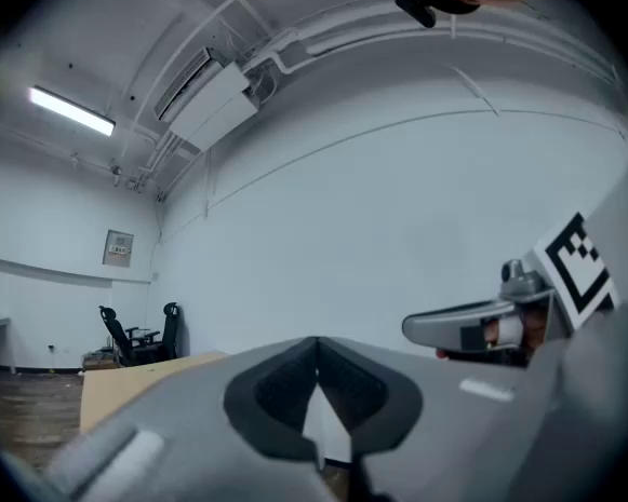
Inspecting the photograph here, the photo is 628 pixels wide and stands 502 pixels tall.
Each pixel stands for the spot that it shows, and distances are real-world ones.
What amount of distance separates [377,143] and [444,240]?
0.67m

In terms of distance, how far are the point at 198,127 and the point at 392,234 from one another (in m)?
1.99

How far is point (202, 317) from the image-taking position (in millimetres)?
1298

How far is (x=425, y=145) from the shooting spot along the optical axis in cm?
72.5

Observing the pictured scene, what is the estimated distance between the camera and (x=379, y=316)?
68.7 cm

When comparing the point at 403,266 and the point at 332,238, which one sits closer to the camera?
the point at 403,266

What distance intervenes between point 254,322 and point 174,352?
4.287 feet

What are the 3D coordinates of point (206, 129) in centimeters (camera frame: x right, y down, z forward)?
(-107.2, -125.9, 126.2)

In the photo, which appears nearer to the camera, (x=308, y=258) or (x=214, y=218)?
(x=308, y=258)

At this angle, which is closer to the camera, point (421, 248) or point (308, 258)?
point (421, 248)

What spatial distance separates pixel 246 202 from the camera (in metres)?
1.26

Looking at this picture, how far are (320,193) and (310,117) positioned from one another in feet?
2.65

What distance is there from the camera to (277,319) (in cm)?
92.7

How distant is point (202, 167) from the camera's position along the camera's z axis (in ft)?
6.22

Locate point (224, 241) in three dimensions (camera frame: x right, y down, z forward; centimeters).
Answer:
(-78.0, -9.0, 131.1)

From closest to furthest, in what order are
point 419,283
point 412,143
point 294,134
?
point 419,283
point 412,143
point 294,134

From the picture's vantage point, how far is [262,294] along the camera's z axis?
101.4 cm

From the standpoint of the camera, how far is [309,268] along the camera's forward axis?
0.90 m

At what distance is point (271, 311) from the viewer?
955 millimetres

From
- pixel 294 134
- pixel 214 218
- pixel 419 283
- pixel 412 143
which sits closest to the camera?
pixel 419 283

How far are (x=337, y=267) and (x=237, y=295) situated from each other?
0.79m

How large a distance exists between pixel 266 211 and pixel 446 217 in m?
1.09

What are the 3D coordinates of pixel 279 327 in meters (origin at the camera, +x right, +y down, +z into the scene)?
(-0.207, 0.462, 0.910)
